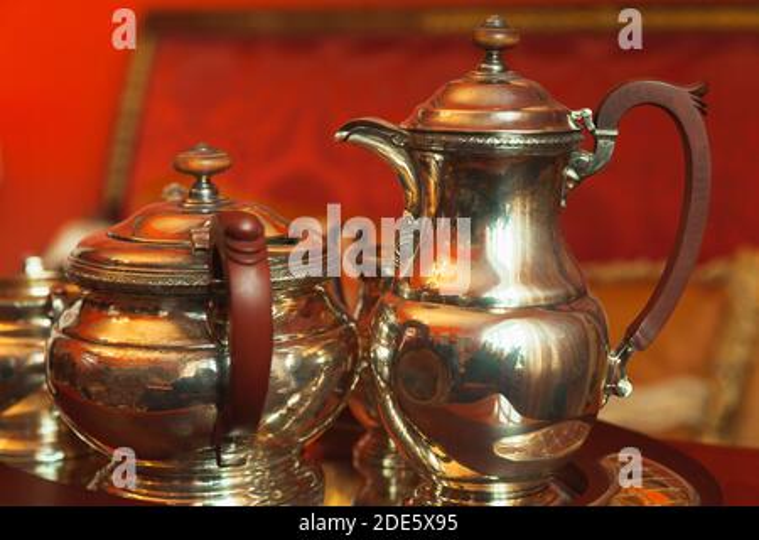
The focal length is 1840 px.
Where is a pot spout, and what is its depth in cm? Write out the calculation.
Position in the image: (388, 152)
Edge pixels: (358, 118), (420, 215)
Apparent span = sqrt((420 - 358)**2 + (215 - 118)**2) = 115 px
Actual span ~ 5.6 cm
Depth = focal length * actual span / apparent span = 1840 * 5.6 / 115 = 89.6 cm
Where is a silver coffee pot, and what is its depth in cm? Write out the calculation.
Position in the image: (522, 280)
Edge pixels: (474, 503), (515, 31)
Apparent span = sqrt((515 - 474)**2 + (503 - 31)**2) = 474 px
Actual span ~ 22.7 cm
Depth = focal length * actual span / apparent span = 1840 * 22.7 / 474 = 88.1 cm
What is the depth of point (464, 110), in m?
0.880
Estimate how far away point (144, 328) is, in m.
0.894
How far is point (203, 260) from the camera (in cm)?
88.9
